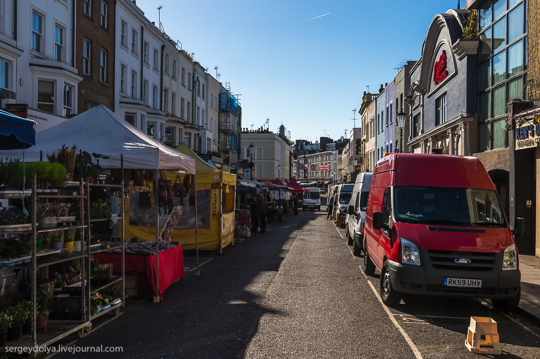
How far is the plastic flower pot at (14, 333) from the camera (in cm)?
529.7
